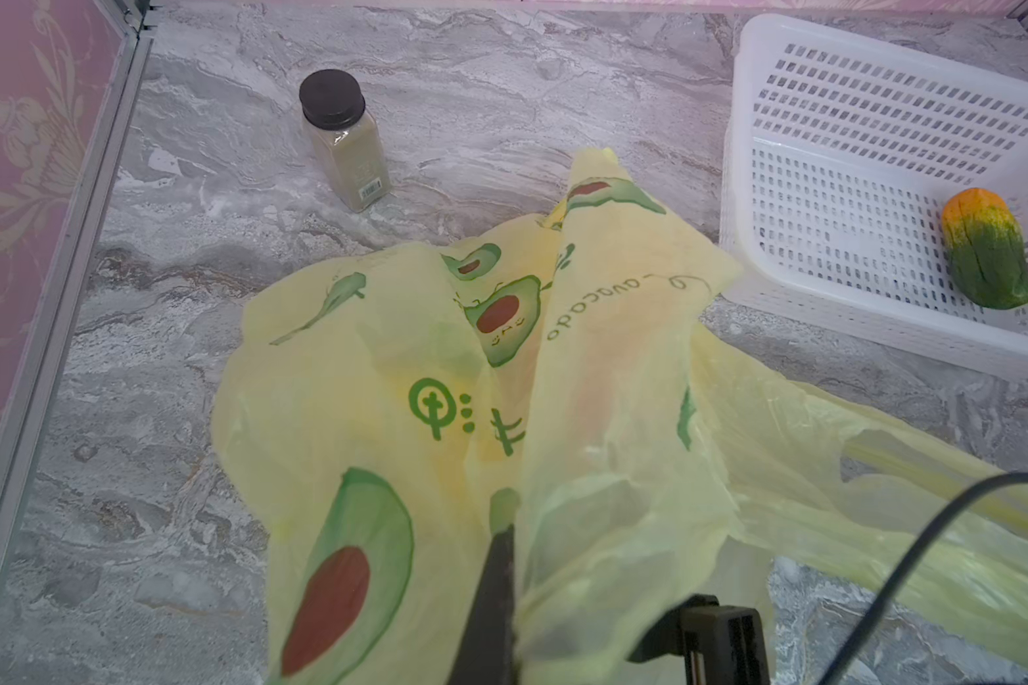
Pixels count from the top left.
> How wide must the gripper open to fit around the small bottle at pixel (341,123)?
To fit around the small bottle at pixel (341,123), the fingers should spread 0.048m.
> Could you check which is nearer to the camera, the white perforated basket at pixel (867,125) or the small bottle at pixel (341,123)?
Measured from the camera, the closer of the white perforated basket at pixel (867,125) and the small bottle at pixel (341,123) is the small bottle.
